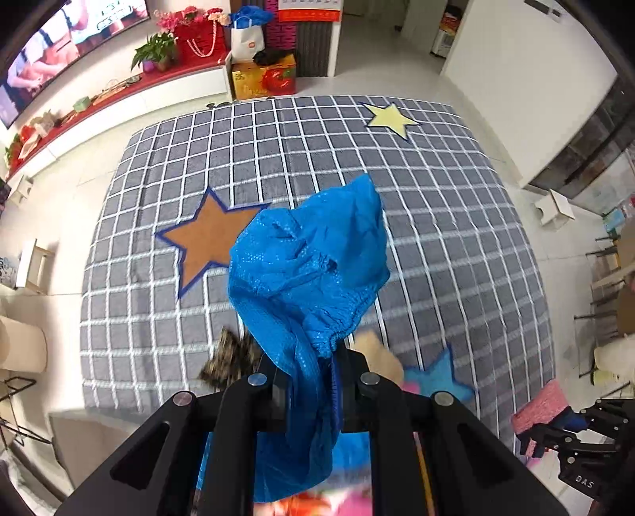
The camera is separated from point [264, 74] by 1.026 metres.
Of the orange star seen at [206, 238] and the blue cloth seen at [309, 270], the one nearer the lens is the blue cloth.
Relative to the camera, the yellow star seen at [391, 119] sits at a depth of 0.369 metres.
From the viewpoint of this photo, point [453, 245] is 0.297 metres away.
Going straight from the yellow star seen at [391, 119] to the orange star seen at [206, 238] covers 0.375 metres.
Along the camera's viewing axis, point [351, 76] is 1.310 metres out.
